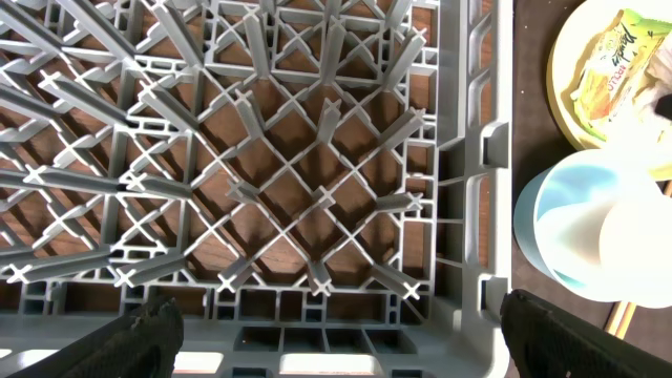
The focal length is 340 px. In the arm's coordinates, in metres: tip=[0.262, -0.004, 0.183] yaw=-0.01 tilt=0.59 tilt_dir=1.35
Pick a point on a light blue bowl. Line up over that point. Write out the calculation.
Light blue bowl: pixel (593, 176)
Where the gripper would land: (305, 257)
Error right in the picture: about 0.245 m
Error up in the picture: about 0.070 m
Picture right, in the arm's axes = (cos(yaw), sin(yaw)) = (cos(-0.01), sin(-0.01)) = (1.000, -0.010)
Picture up, in the arm's axes = (-sin(yaw), cos(yaw)) = (0.010, 1.000)
Move = error right * picture right + error up * picture up = 0.245 * (1.000, -0.010) + 0.070 * (0.010, 1.000) = (0.246, 0.068) m
Goal = tip + move = (0.262, -0.004) + (0.246, 0.068) = (0.508, 0.064) m
Length of the move = sqrt(0.246^2 + 0.068^2) = 0.255 m
Lined up already (within 0.02 m)? 0.255 >= 0.02, so no
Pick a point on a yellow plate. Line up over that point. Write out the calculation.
Yellow plate: pixel (591, 19)
Where the gripper would land: (305, 257)
Error right in the picture: about 0.263 m
Error up in the picture: about 0.223 m
Picture right, in the arm's axes = (cos(yaw), sin(yaw)) = (cos(-0.01), sin(-0.01)) = (1.000, -0.010)
Picture up, in the arm's axes = (-sin(yaw), cos(yaw)) = (0.010, 1.000)
Move = error right * picture right + error up * picture up = 0.263 * (1.000, -0.010) + 0.223 * (0.010, 1.000) = (0.265, 0.220) m
Goal = tip + move = (0.262, -0.004) + (0.265, 0.220) = (0.527, 0.216) m
Length of the move = sqrt(0.265^2 + 0.220^2) = 0.344 m
Lined up already (within 0.02 m)? 0.344 >= 0.02, so no
